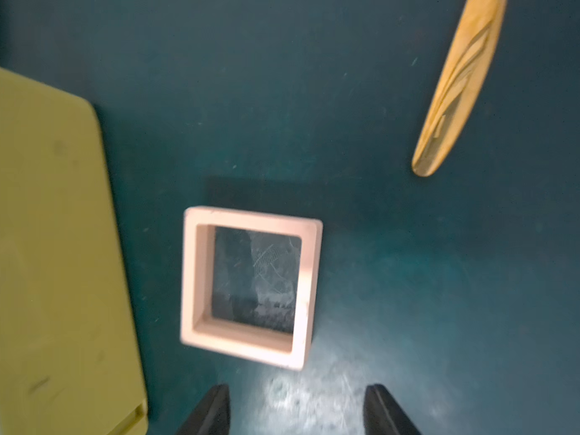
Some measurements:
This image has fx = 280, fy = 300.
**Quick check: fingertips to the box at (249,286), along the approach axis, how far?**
2.9 inches

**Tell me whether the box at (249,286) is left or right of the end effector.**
Left

